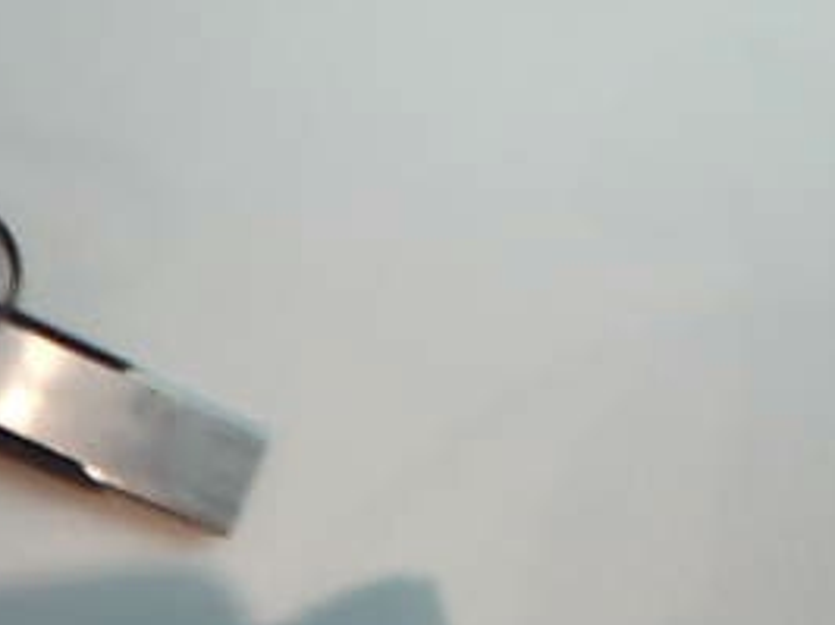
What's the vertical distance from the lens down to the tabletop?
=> Approx. 15.4 centimetres
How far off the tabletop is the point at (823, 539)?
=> Approx. 0.0 centimetres
